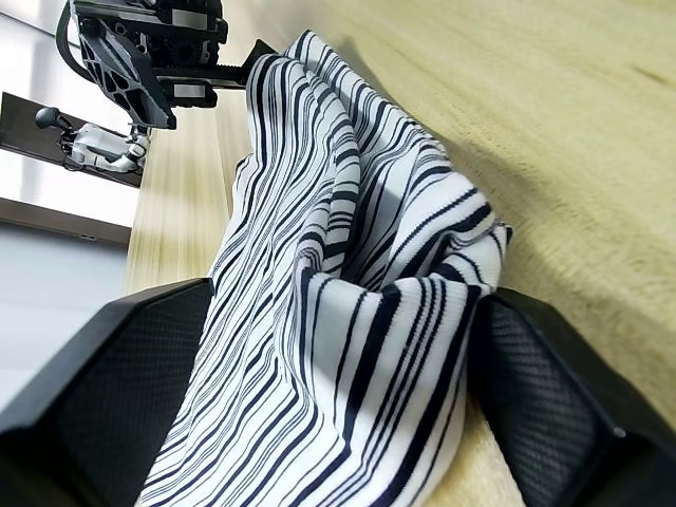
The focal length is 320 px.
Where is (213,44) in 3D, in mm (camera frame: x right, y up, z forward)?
(-81, 145, 204)

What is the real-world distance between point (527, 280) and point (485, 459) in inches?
1.75

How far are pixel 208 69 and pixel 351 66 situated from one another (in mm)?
101

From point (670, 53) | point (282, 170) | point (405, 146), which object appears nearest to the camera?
point (670, 53)

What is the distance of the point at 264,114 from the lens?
205mm

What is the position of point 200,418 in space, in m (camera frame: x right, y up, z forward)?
(-0.095, -0.099, 0.216)

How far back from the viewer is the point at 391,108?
128 millimetres

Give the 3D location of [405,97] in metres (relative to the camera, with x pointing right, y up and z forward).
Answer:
(0.026, 0.071, 0.132)

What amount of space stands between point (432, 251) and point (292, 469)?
0.100 m

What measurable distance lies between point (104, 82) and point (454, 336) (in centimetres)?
21.8

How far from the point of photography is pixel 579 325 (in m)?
0.069

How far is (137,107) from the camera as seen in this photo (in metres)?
0.171

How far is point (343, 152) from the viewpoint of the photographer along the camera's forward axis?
132 millimetres

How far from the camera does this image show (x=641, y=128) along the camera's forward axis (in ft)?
0.220

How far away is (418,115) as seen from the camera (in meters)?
0.123

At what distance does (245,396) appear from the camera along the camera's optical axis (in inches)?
6.42

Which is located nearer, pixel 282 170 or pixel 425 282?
pixel 425 282

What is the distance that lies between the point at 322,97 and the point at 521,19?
0.303 feet

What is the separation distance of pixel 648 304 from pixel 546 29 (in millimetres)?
80

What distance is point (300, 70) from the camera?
0.593 feet

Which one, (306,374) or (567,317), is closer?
(567,317)

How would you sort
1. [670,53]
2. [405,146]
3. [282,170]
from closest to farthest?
[670,53]
[405,146]
[282,170]

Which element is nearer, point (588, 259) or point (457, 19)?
point (588, 259)
